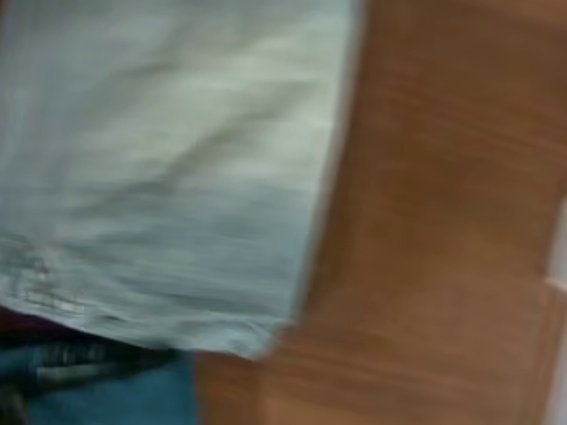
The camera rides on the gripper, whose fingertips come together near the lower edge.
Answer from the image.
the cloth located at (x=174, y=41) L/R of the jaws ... Left
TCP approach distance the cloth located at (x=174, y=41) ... 25.3 cm
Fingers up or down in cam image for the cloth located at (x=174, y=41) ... Up
